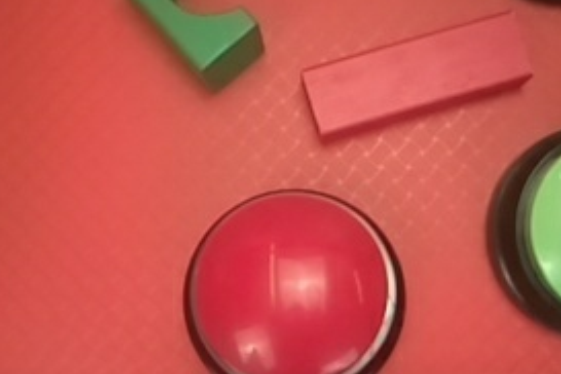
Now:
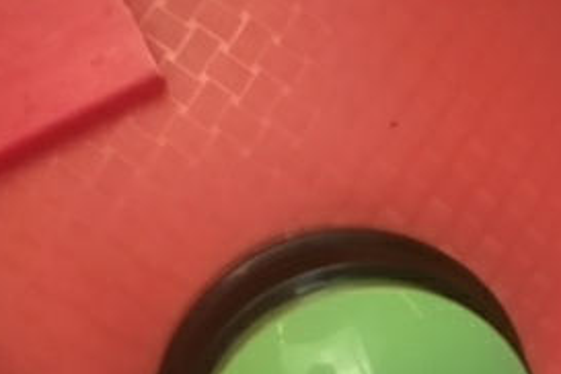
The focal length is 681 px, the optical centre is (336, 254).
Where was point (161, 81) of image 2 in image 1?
[528, 79]
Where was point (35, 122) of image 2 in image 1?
[471, 85]
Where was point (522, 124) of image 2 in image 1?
out of view
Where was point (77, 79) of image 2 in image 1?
[494, 68]
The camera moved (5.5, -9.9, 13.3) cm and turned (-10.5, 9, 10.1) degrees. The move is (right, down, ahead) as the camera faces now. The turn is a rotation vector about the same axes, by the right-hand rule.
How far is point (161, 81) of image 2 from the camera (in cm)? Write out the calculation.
In image 1: (528, 79)
Lens distortion: small
Corrected for the turn = (528, 79) rotated by (10.5, -9, -10.1) degrees = (380, -78)
Parallax in x = 380 - 161 = 219 px
Pixels from centre = 380 - 336 = 44 px
Depth = (focal length * move right - pixels from centre * move ahead) / parallax = (681 * 5.5 - 44 * 13.3) / 219 = (3745.5 - 585.2) / 219 = 3160.3 / 219 = 14.4 cm
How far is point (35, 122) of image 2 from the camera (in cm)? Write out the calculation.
In image 1: (471, 85)
Lens distortion: small
Corrected for the turn = (471, 85) rotated by (10.5, -9, -10.1) degrees = (323, -64)
Parallax in x = 323 - 35 = 288 px
Pixels from centre = 323 - 336 = -13 px
Depth = (focal length * move right - pixels from centre * move ahead) / parallax = (681 * 5.5 - (-13) * 13.3) / 288 = (3745.5 - (-172.9)) / 288 = 3918.4 / 288 = 13.6 cm
